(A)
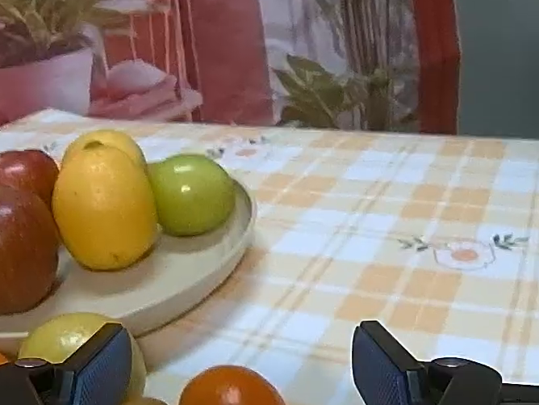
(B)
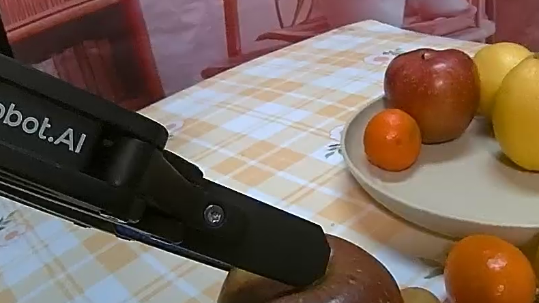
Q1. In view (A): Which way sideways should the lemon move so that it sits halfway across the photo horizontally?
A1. right

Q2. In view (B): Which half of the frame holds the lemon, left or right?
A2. right

